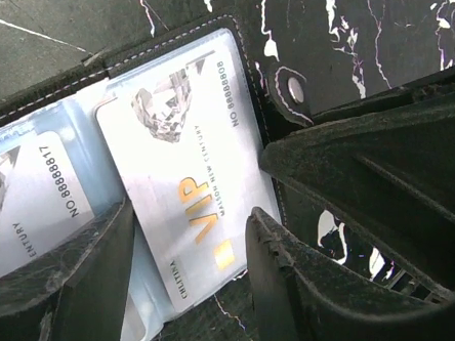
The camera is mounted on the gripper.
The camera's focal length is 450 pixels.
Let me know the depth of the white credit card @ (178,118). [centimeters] ~15.6cm
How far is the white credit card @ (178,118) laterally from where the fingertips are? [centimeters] left: 0.3cm
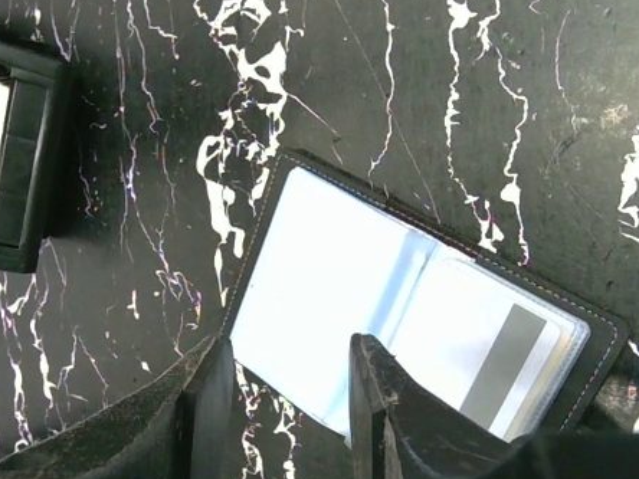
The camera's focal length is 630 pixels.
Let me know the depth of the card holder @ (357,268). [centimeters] ~25.4cm
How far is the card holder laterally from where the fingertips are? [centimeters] right: 2.5cm
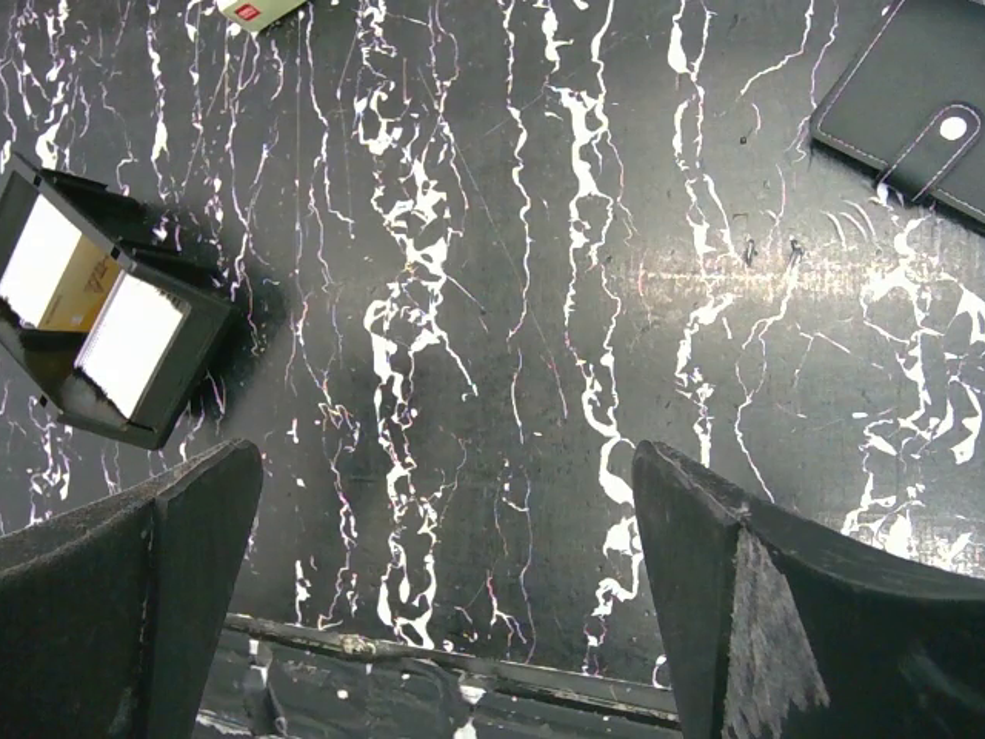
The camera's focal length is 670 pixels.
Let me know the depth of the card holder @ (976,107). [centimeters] ~28.5cm
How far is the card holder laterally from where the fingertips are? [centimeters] right: 22.6cm
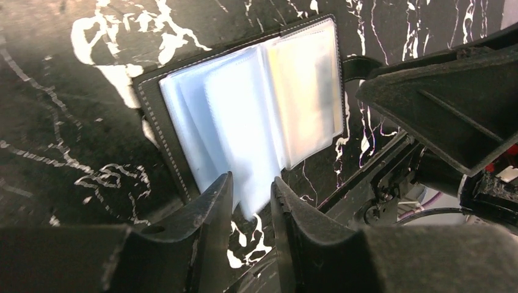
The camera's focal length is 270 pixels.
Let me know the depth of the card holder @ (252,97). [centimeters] ~17.2cm
